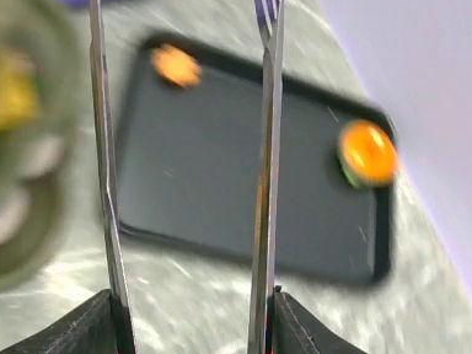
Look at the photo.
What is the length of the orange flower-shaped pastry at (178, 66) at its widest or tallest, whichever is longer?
2.3 inches

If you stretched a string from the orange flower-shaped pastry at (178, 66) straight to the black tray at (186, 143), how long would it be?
3.4 inches

